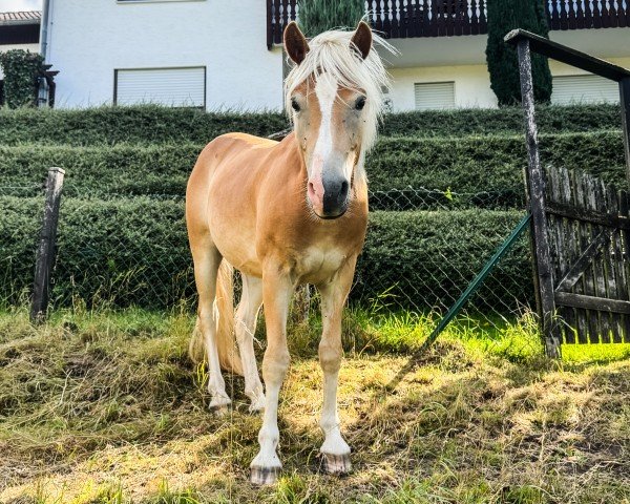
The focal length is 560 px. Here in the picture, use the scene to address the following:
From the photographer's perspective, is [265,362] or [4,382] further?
[4,382]

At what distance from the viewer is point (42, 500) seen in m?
2.28

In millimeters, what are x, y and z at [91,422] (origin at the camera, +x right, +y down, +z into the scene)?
(-1307, 1000, 3285)

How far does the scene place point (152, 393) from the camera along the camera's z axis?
3666 millimetres

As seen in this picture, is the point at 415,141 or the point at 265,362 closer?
the point at 265,362

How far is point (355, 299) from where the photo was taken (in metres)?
5.44

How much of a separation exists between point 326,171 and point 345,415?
1.65m

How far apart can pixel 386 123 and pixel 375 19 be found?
4.78 meters

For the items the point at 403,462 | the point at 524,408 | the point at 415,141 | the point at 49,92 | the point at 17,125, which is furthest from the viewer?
the point at 49,92

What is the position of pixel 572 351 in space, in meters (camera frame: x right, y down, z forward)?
(2.04, 0.79, 4.45)

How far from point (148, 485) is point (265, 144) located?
2.38m

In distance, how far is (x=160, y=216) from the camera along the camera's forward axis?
6.06 m

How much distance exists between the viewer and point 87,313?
500 cm

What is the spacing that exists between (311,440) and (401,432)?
48 centimetres

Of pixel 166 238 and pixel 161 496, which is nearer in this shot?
pixel 161 496

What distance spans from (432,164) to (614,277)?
394cm

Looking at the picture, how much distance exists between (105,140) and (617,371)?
9079 mm

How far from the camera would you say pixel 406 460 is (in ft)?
8.87

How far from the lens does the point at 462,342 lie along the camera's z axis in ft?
14.2

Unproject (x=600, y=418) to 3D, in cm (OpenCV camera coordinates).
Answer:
(153, 89, 301)

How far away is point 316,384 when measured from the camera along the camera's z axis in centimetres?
371

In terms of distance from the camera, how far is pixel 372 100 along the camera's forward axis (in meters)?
2.62

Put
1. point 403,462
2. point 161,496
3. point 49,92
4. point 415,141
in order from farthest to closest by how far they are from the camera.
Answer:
point 49,92
point 415,141
point 403,462
point 161,496
